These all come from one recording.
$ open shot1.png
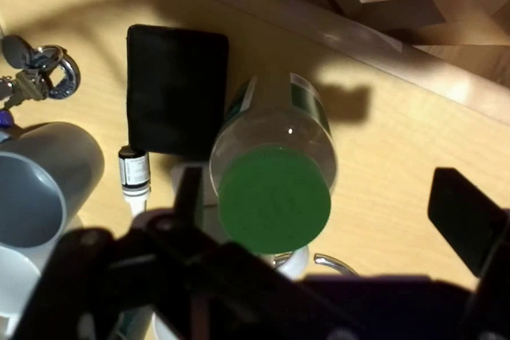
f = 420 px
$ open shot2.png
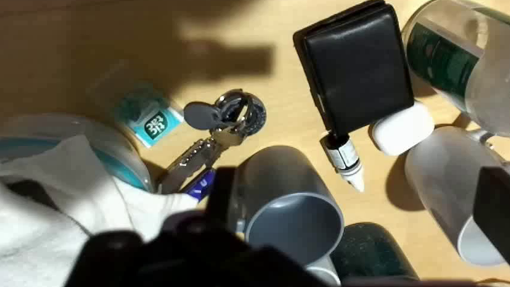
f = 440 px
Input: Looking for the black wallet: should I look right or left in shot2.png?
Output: right
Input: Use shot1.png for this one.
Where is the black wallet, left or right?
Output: left
